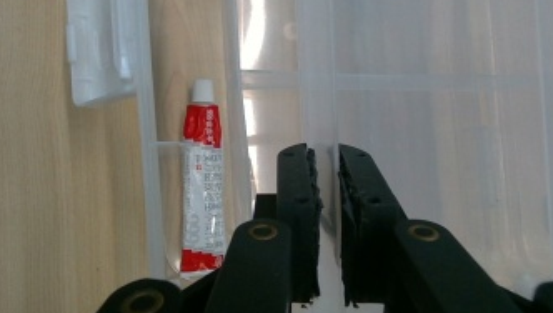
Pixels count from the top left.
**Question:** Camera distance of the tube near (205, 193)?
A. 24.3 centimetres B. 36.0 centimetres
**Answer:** A. 24.3 centimetres

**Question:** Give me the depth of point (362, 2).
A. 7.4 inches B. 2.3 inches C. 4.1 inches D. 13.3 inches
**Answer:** A. 7.4 inches

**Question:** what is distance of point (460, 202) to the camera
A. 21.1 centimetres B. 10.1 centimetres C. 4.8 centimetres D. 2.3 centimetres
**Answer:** A. 21.1 centimetres

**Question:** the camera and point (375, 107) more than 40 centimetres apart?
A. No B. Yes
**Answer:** A. No

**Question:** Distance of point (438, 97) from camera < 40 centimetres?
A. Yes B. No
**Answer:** A. Yes

